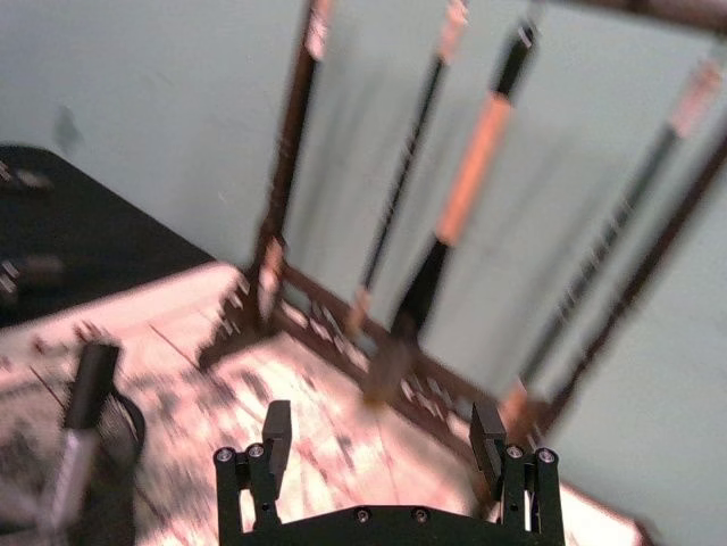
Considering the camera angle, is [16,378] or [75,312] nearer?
[16,378]

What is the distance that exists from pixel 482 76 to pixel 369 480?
382 millimetres

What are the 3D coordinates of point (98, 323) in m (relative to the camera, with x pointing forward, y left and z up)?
(0.461, 0.278, -0.052)

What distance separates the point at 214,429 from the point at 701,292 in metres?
0.438

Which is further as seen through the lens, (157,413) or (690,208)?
(157,413)

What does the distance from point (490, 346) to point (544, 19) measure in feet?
1.033

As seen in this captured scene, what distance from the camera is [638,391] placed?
16.53 inches

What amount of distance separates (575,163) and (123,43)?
615mm

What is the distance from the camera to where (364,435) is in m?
0.432

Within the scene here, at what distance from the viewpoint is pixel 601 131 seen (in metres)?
0.378

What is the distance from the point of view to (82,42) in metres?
0.660

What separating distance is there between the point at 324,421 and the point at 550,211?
0.294 metres

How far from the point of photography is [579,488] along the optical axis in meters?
0.468

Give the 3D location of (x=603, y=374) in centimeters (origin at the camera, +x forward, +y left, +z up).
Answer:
(43.3, -23.3, -9.8)

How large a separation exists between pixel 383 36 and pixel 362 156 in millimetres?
121

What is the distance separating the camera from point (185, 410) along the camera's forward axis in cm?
40.7

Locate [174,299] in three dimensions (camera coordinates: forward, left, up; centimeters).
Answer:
(51.3, 22.0, -3.0)

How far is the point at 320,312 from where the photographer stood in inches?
18.27

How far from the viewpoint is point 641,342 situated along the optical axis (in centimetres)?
40.7

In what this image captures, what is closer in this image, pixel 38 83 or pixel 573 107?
pixel 573 107

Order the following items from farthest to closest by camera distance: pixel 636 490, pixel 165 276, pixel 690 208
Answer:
pixel 165 276 → pixel 636 490 → pixel 690 208

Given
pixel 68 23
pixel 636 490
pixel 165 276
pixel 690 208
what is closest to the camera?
pixel 690 208

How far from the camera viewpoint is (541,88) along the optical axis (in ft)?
1.283
